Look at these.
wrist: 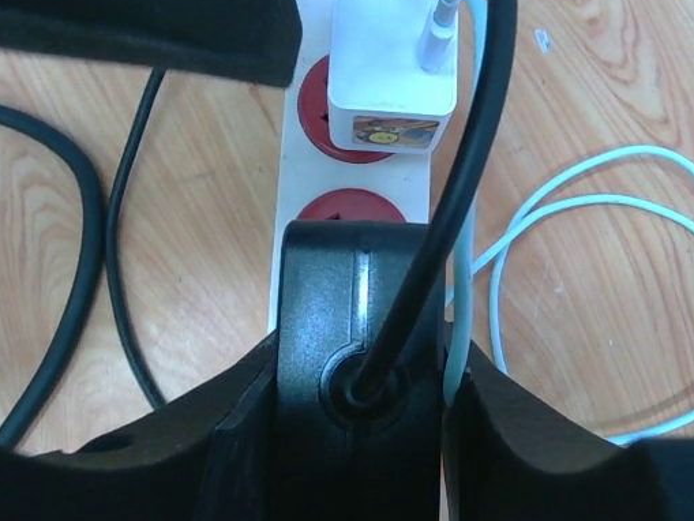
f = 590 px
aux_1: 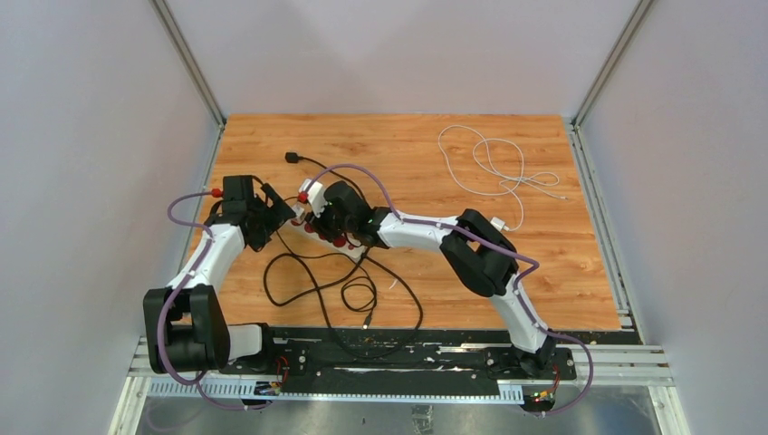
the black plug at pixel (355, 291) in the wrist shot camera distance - 10 cm.
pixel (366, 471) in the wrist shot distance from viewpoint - 10 cm.
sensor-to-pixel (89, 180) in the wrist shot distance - 20 cm.
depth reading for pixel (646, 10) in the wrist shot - 21 cm.
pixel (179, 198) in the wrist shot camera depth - 21 cm.
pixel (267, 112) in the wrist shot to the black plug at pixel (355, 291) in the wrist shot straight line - 12 cm.
